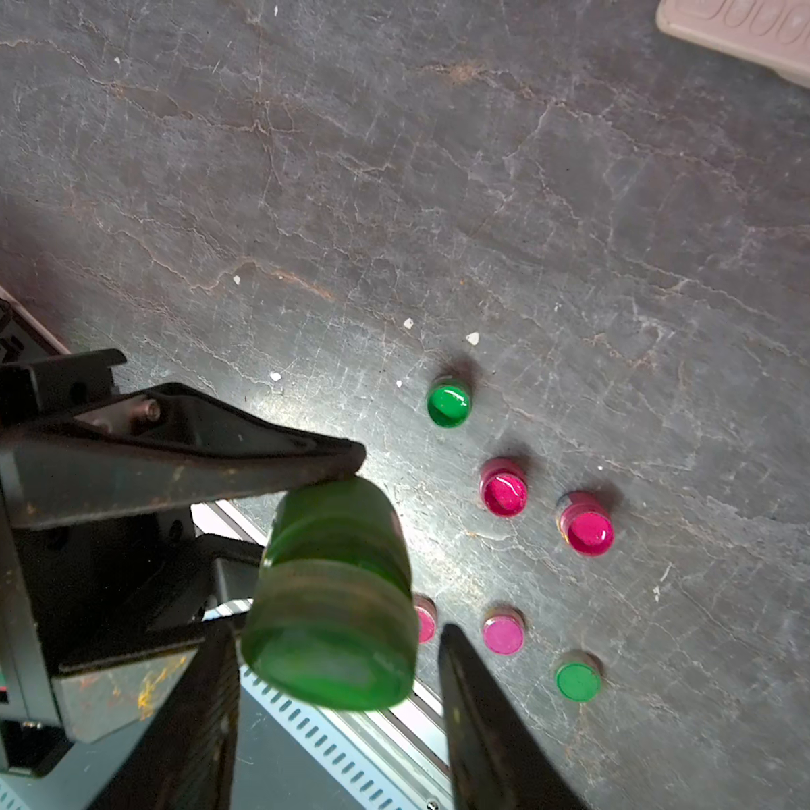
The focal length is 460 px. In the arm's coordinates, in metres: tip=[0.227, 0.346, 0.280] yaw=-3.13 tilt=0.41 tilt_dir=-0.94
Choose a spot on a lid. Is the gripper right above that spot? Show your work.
Lid: pixel (331, 632)
Where the gripper would land: (343, 655)
Offset right in the picture ≈ 0.000 m
Offset up in the picture ≈ 0.013 m
Picture right, in the arm's axes = (cos(yaw), sin(yaw)) = (cos(-3.13), sin(-3.13)) = (-1.000, -0.012)
Picture up, in the arm's axes = (-sin(yaw), cos(yaw)) = (0.012, -1.000)
Move = offset right × picture right + offset up × picture up = 0.000 × (-1.000, -0.012) + 0.013 × (0.012, -1.000) = (0.000, -0.013) m
New position = tip + move = (0.227, 0.346) + (0.000, -0.013) = (0.227, 0.333) m
Length of the move = √(0.000² + (-0.013)²) = 0.013 m
Lined up (within 0.02 m)? 0.013 < 0.02, so yes
